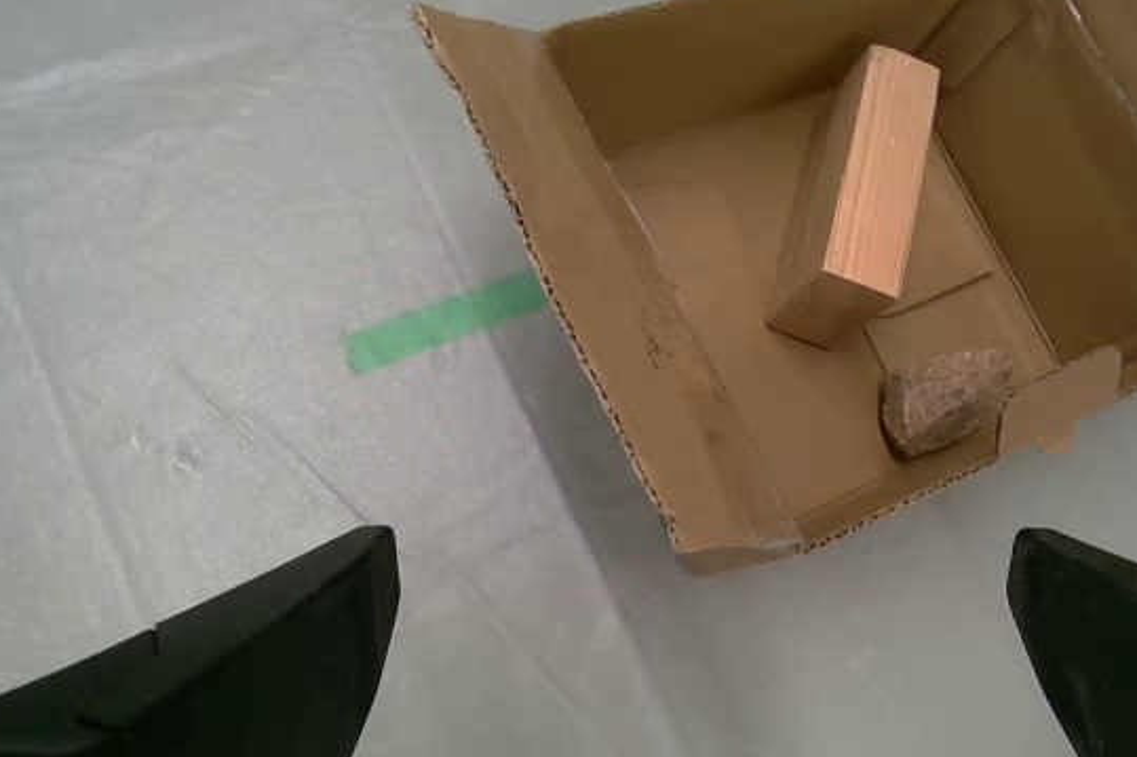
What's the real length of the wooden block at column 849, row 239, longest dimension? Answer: 13.8 cm.
